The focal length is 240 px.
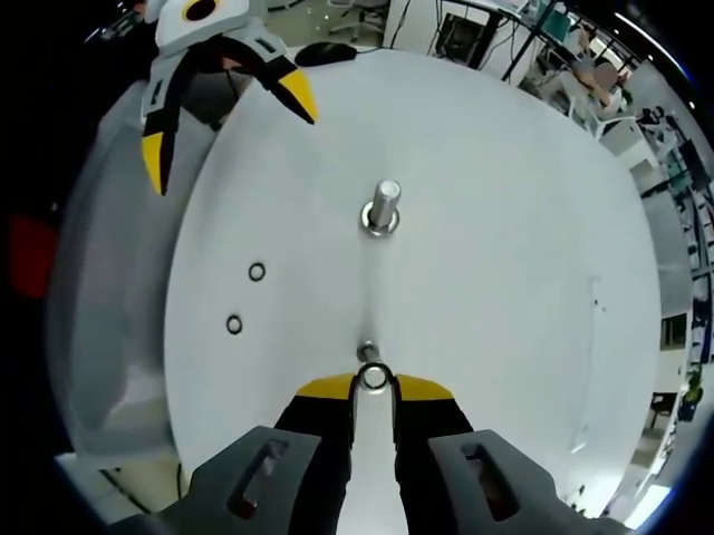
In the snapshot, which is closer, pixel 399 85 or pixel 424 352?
pixel 424 352

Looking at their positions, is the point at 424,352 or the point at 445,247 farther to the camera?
the point at 445,247

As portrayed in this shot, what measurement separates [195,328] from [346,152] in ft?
0.82

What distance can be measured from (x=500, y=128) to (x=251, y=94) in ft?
1.29

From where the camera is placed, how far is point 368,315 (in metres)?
0.21

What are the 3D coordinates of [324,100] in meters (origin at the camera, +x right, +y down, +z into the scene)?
(-0.057, -0.236, 0.260)

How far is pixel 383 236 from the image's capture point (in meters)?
0.22

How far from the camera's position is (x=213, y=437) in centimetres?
16.7

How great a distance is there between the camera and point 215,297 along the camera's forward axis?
0.653 ft

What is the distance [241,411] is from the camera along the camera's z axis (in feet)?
0.58

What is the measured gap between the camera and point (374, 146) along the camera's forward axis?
246 mm

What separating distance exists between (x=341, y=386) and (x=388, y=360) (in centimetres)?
12.0

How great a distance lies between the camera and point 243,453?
4.4 cm

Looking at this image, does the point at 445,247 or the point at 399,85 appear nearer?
the point at 445,247

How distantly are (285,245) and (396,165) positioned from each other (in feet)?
0.48

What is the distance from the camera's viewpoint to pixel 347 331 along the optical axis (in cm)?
20.3

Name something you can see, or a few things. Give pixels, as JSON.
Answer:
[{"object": "small washer", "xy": [375, 367]}]

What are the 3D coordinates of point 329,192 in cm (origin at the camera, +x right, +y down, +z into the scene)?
(-3.6, -8.1, 23.0)
